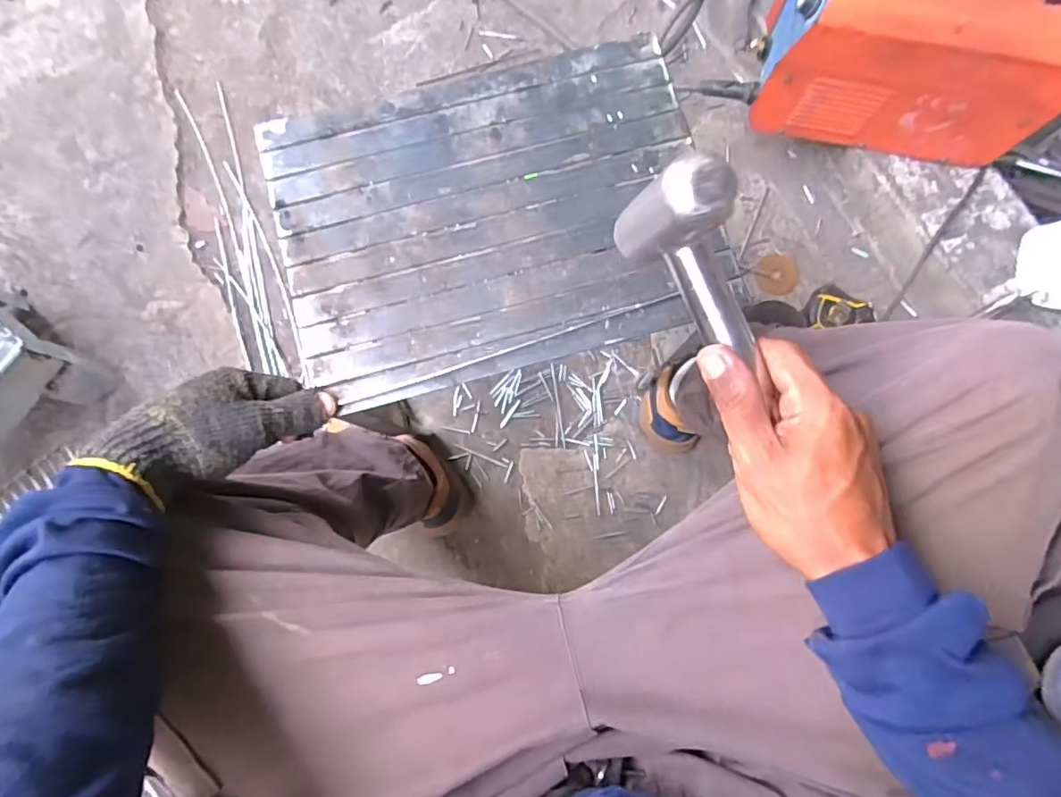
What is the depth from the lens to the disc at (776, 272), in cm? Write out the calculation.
Edge pixels: (754, 274), (798, 274)
Actual span across the view ≈ 6.7 cm
Apparent span = 798 − 754 = 44 px
Focal length ≈ 570 px
Depth = focal length × actual span ÷ apparent span = 570 × 6.7 ÷ 44 = 86.8 cm
